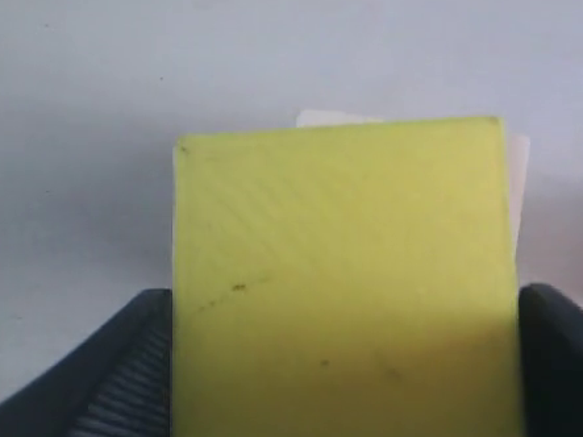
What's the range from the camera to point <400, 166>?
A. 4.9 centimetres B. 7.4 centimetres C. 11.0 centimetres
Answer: C
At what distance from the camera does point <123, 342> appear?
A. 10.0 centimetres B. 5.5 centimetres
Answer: A
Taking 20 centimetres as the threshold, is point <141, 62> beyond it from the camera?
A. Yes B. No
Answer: A
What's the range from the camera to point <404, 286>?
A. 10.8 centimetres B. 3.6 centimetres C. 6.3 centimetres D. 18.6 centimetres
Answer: A
